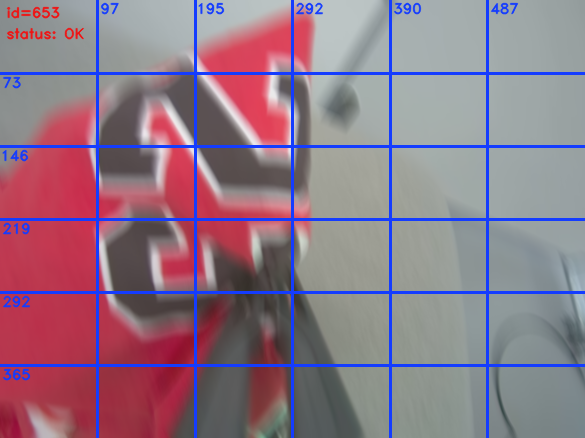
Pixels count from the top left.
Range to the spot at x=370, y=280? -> Its depth is about 28.1 centimeters.
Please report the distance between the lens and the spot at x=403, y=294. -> Maybe 28.1 centimeters.
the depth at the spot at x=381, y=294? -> Its depth is about 27.6 centimeters.
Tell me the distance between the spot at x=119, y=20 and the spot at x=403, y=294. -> It's about 56.6 centimeters.
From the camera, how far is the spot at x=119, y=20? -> 45.4 centimeters or so.
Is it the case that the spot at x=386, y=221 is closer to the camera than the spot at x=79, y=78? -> No
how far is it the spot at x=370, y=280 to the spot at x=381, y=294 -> Estimated: 1.5 centimeters.
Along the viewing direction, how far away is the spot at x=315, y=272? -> The spot at x=315, y=272 sits about 26.2 centimeters away.
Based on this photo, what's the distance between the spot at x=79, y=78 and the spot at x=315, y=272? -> 27.1 centimeters
